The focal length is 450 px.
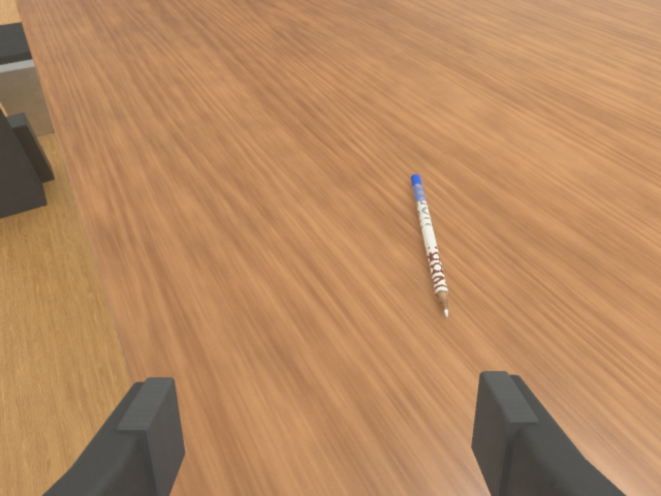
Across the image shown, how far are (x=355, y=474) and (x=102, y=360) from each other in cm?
128.4

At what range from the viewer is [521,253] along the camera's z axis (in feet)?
1.02

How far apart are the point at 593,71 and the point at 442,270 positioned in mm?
390

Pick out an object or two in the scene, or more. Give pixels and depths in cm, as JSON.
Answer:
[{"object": "pen", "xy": [430, 243], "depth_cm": 30.6}]

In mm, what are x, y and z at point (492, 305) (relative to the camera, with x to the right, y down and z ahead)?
(100, 35, 278)

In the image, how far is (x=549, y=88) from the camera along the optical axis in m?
0.49

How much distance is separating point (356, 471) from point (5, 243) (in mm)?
1833

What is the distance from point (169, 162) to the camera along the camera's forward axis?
0.38 m

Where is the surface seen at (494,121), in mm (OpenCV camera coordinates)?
(158, -122, 436)

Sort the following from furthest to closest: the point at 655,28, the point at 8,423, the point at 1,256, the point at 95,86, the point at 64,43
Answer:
1. the point at 1,256
2. the point at 8,423
3. the point at 655,28
4. the point at 64,43
5. the point at 95,86

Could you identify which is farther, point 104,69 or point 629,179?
point 104,69

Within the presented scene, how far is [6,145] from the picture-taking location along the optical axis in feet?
5.11

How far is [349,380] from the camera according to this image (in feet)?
0.79

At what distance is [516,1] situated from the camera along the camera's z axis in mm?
694

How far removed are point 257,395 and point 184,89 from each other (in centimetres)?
36.1

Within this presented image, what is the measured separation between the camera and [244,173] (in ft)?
1.22

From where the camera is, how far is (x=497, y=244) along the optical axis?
0.32m

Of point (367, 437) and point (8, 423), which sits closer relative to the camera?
point (367, 437)
